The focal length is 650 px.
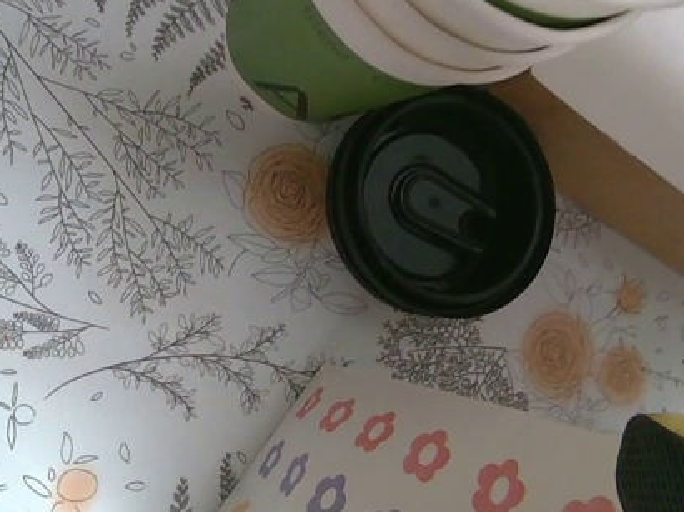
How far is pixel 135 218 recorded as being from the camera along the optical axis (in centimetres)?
22.9

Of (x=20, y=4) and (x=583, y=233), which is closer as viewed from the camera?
(x=20, y=4)

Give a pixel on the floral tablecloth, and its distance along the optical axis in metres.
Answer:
[0, 143], 0.210 metres

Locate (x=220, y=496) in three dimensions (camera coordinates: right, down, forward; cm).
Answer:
(-4.5, 8.7, 23.9)

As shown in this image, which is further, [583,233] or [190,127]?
[583,233]

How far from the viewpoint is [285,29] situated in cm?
18.3

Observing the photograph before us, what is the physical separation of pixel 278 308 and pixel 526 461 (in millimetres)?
126

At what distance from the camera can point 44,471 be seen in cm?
21.3

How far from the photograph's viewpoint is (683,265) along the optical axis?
336 mm

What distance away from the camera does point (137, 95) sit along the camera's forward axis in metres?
0.231

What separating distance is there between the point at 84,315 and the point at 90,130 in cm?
6.5

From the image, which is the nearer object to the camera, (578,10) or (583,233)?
(578,10)

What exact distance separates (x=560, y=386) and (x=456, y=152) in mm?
123

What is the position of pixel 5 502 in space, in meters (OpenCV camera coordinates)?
(-0.110, 0.081, 0.208)

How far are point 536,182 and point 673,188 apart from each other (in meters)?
0.055

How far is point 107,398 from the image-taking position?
0.731 ft

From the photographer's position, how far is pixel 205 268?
240mm

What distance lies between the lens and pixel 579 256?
0.320 meters
